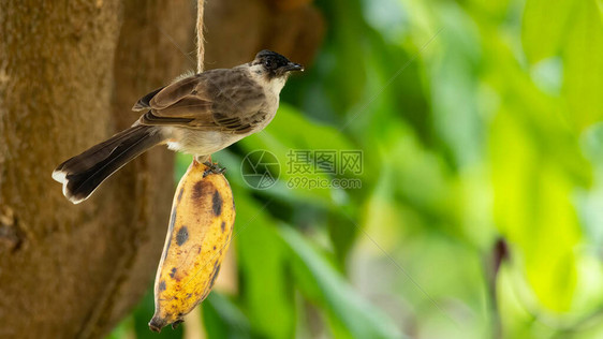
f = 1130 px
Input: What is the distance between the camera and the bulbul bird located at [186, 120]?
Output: roughly 0.748m
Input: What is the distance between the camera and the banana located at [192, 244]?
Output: roughly 0.760m
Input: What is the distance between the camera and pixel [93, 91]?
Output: roughly 1.012m
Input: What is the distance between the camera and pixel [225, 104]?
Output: roughly 0.747m
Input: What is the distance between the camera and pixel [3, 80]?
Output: roughly 0.983m
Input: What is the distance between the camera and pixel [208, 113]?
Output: roughly 0.744m
